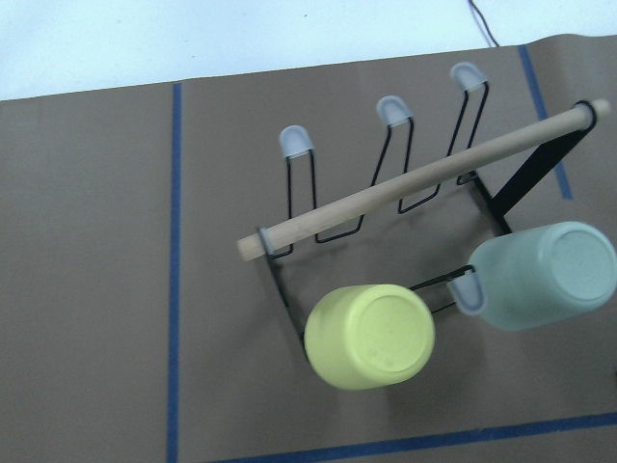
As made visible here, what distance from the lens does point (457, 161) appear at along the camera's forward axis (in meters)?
0.280

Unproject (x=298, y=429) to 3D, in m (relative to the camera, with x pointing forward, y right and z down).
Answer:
(0.396, -0.009, 0.173)

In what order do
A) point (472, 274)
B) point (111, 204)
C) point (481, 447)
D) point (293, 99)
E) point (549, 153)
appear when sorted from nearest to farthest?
point (472, 274), point (549, 153), point (481, 447), point (111, 204), point (293, 99)

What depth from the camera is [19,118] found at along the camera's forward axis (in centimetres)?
50.7

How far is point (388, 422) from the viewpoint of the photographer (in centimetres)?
39.6

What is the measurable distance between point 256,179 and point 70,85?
1.217 feet

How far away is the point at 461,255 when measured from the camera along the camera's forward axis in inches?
17.27

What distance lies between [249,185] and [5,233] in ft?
0.840

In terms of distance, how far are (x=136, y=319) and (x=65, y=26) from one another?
517 millimetres

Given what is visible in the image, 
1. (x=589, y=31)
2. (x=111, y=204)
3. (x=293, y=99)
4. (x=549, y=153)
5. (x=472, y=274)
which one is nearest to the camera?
(x=472, y=274)

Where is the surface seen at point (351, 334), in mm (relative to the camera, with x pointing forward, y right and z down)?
(262, 25, 58)

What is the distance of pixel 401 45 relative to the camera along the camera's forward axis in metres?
0.654

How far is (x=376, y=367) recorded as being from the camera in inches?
10.17

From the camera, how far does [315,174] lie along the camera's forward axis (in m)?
0.475

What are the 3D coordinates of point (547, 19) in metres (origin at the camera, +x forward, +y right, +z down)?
(0.664, 0.354, -0.319)

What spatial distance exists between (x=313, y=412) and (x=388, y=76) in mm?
368

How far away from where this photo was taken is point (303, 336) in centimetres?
41.6

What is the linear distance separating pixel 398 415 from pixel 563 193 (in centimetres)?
28.2

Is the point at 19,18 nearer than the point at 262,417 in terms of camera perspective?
No

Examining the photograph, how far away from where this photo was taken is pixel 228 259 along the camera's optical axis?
0.446m

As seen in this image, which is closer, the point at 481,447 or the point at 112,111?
the point at 481,447

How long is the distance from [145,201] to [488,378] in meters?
0.378

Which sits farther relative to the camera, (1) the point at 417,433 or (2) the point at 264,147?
(2) the point at 264,147
